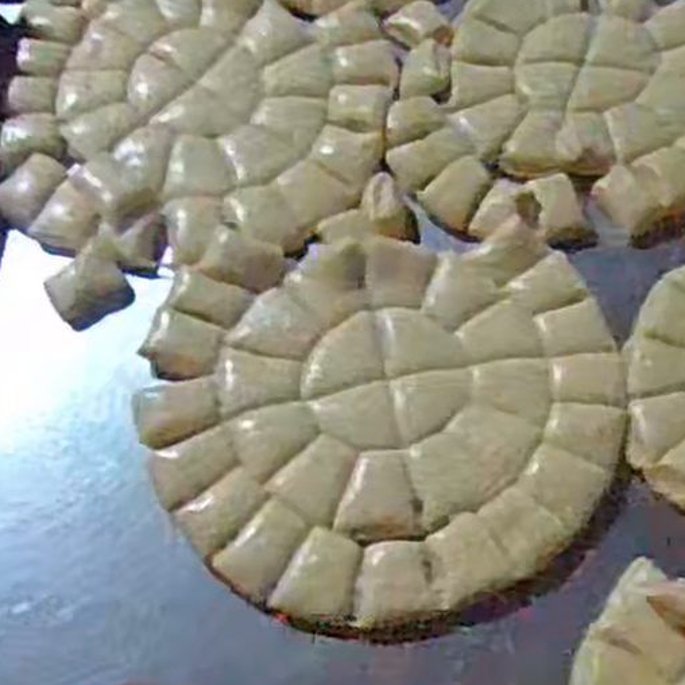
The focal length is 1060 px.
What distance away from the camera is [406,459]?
0.55 meters

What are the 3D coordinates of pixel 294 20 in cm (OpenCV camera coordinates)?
(-3.0, -20.4, 67.5)

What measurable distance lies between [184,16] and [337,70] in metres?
0.11

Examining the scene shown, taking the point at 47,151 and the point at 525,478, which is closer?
the point at 525,478

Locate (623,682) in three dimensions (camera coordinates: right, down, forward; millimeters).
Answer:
(134, 162, 502)

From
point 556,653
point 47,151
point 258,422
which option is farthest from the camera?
point 47,151

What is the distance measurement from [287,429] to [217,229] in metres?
0.13

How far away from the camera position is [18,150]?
628 mm

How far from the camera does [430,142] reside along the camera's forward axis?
0.63 metres

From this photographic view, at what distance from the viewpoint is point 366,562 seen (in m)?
0.53

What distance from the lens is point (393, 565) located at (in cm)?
53.0

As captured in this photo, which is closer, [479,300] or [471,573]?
[471,573]

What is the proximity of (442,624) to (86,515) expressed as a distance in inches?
7.26

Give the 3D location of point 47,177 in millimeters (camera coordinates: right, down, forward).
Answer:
(-168, -95, 627)

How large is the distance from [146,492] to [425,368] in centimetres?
15.7

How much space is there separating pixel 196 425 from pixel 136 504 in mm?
49

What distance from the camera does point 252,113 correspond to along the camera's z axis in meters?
0.65

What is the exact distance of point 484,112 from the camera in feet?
2.10

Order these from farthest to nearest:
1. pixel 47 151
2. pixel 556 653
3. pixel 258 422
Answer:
pixel 47 151
pixel 258 422
pixel 556 653

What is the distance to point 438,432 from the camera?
1.824 ft

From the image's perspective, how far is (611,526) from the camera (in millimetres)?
532

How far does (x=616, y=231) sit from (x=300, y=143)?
0.19m

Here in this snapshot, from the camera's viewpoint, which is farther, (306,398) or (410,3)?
(410,3)
